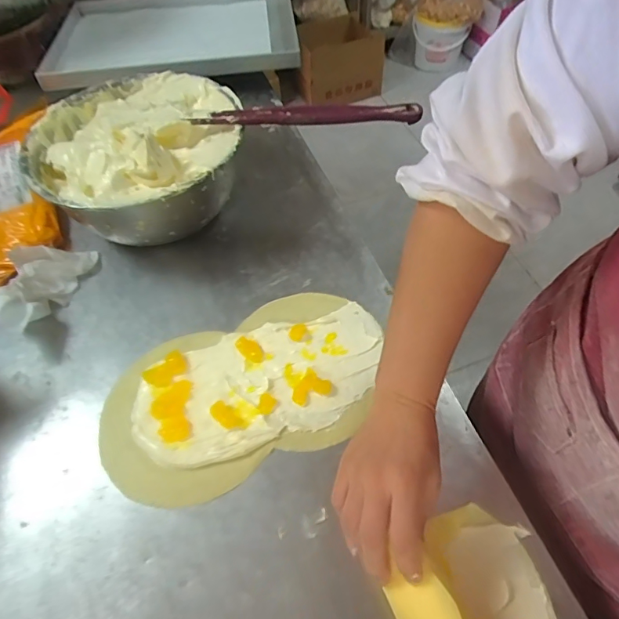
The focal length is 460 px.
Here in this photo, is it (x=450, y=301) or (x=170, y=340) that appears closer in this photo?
(x=450, y=301)

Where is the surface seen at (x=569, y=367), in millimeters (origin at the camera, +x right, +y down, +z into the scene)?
(207, 46, 365)

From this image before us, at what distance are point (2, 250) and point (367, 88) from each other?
1743mm

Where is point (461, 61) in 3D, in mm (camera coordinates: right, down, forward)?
(650, -1057, 1940)

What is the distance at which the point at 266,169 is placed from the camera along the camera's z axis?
67.2 cm

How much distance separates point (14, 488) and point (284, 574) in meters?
0.26

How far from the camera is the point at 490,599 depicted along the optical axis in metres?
0.36

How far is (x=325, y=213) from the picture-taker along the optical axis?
2.037ft

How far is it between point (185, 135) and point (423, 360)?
1.354 feet

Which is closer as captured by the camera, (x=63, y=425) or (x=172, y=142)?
(x=63, y=425)

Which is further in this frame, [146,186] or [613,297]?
[146,186]

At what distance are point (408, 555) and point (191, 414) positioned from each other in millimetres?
237

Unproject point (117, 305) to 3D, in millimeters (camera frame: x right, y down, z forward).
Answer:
(-225, -5, 543)

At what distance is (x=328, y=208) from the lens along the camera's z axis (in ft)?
2.05

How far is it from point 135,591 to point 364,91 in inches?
78.33

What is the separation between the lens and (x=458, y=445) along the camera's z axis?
44.1 centimetres

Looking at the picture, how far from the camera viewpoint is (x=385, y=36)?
6.404 feet

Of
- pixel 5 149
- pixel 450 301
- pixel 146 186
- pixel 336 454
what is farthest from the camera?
pixel 5 149

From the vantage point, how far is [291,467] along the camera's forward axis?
0.43m

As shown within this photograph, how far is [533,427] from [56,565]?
437 millimetres

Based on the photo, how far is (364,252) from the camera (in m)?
0.58

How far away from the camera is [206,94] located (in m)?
0.62

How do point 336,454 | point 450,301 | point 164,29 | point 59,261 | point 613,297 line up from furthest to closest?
point 164,29 → point 59,261 → point 336,454 → point 450,301 → point 613,297
